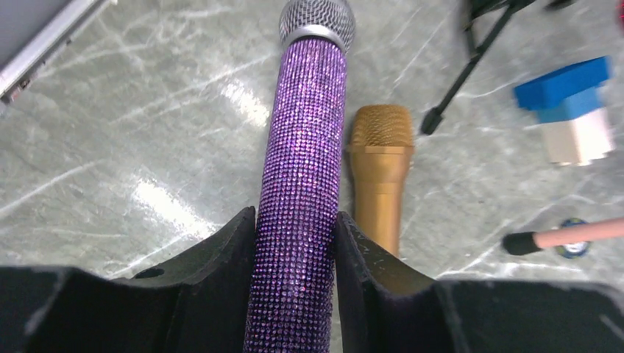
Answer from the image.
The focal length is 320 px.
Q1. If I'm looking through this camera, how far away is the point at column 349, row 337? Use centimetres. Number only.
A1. 9.3

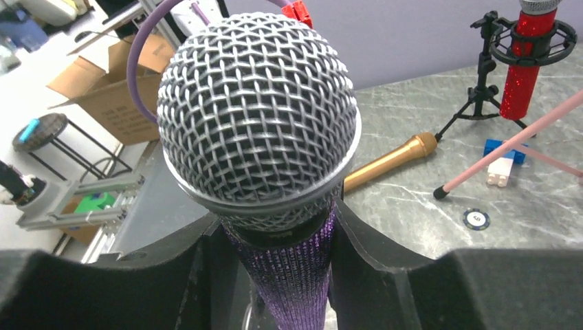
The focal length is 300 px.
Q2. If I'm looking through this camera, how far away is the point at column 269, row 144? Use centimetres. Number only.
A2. 6.3

